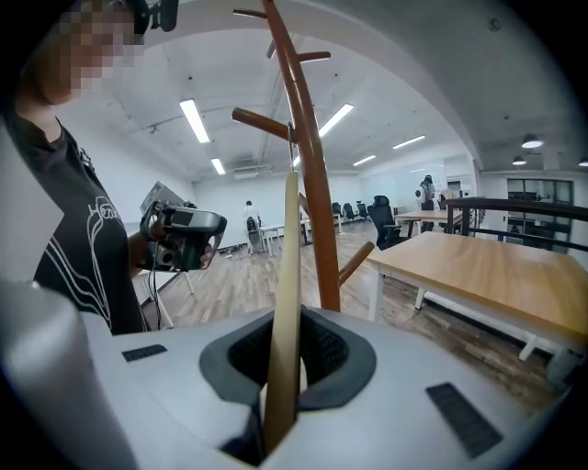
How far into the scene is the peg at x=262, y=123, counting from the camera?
5.4 in

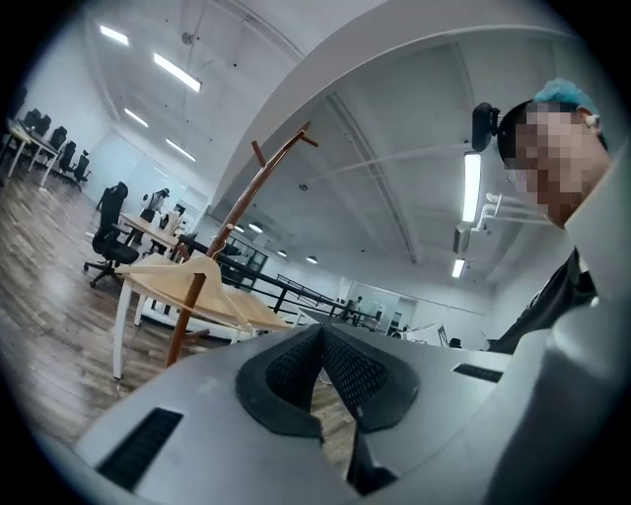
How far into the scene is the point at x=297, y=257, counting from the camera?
226.7 in

